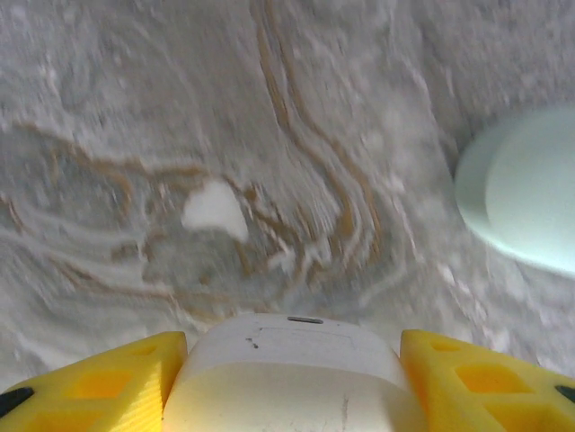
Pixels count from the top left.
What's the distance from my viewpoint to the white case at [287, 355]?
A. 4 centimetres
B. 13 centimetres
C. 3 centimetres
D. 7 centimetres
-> D.
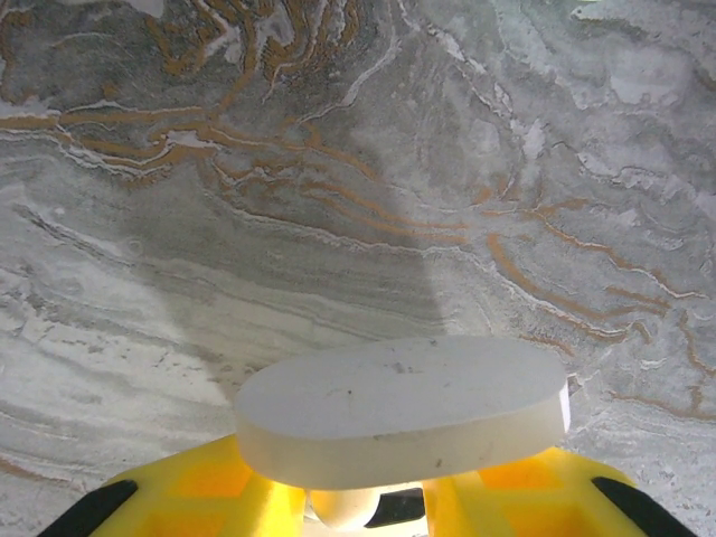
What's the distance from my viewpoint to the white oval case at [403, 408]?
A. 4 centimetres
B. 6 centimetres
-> B.
